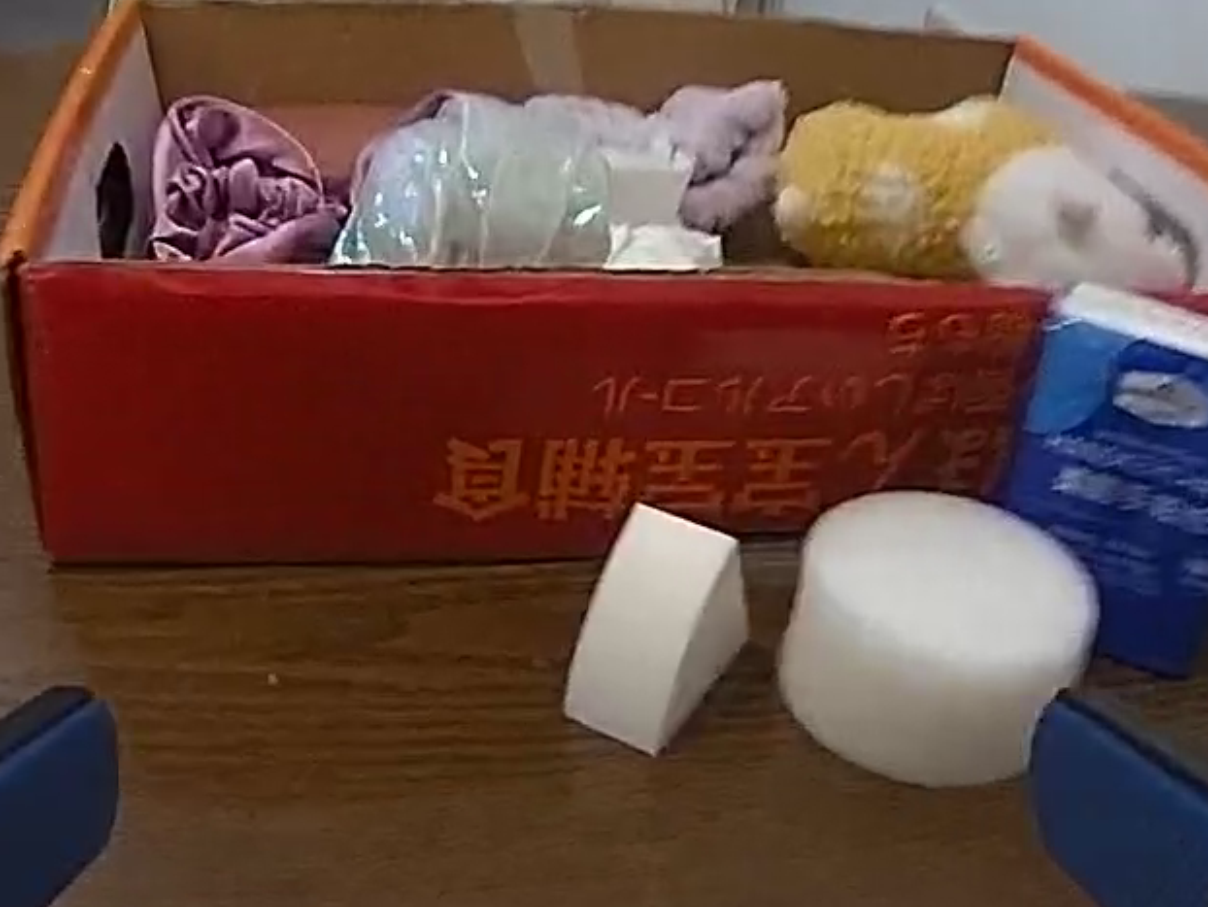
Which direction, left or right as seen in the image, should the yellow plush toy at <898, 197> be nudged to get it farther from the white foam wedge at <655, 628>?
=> right
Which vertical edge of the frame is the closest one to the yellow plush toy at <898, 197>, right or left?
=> right
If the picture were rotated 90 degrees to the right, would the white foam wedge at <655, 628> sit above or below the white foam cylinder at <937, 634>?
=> above
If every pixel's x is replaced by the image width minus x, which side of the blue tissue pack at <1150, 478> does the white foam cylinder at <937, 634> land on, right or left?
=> right
